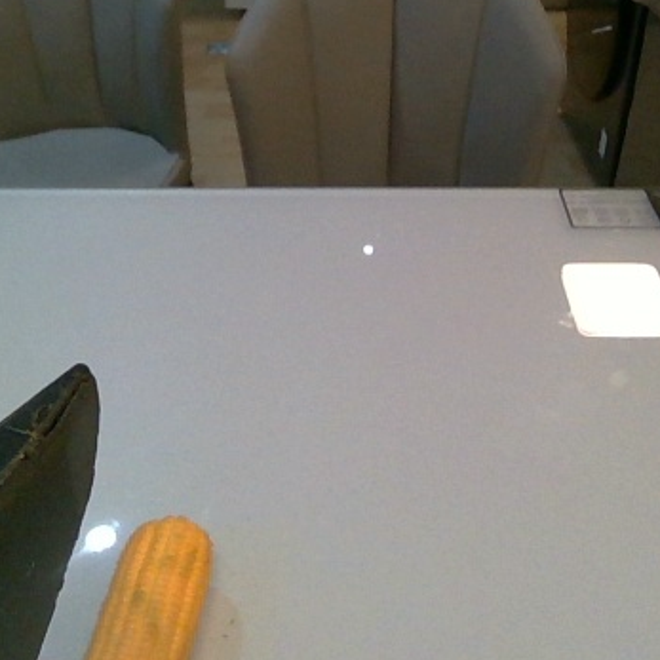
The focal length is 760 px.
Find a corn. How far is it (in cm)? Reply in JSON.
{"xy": [149, 624], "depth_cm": 36.8}
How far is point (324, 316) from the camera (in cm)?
66.0
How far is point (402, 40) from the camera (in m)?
1.016
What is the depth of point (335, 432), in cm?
54.5
